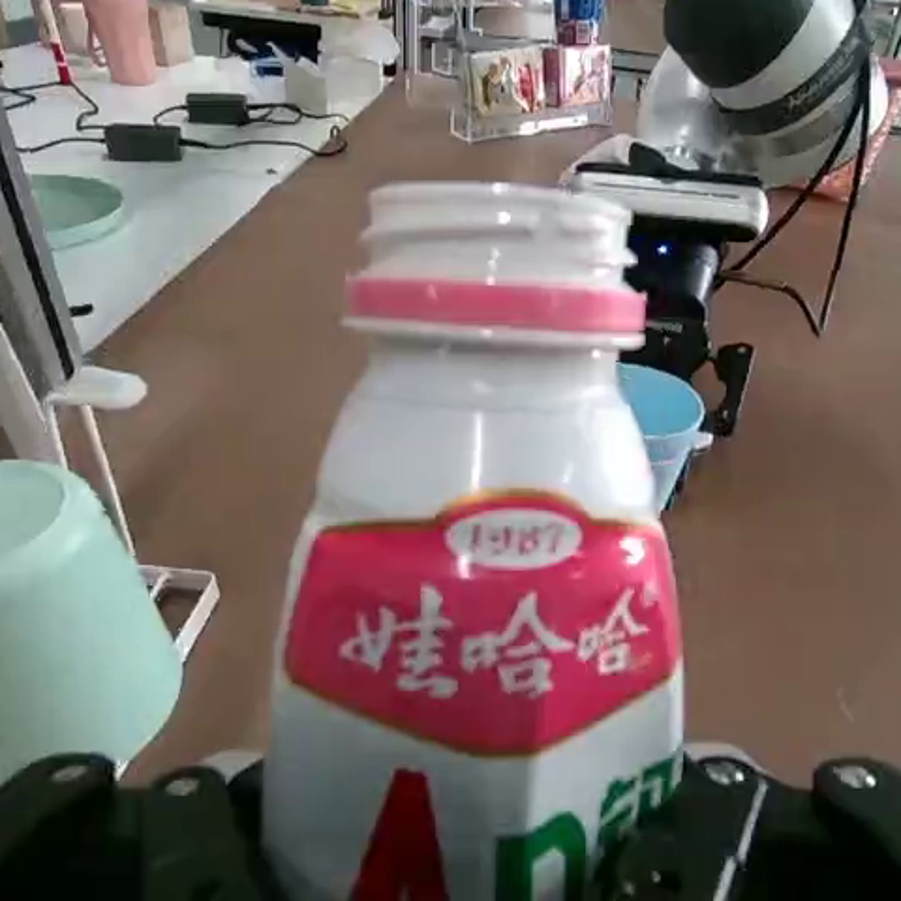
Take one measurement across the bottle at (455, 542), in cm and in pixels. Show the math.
Physical size ≈ 4.3 cm
Edge pixels: (301, 538), (667, 549)
Apparent size = √((667 - 301)² + (549 - 538)²) = 366 px
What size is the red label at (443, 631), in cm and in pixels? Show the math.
Physical size ≈ 4.5 cm
Edge pixels: (288, 647), (674, 608)
Apparent size = √((674 - 288)² + (647 - 608)²) = 388 px
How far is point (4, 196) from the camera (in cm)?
39.4
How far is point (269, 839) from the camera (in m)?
0.086
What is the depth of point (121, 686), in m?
0.215
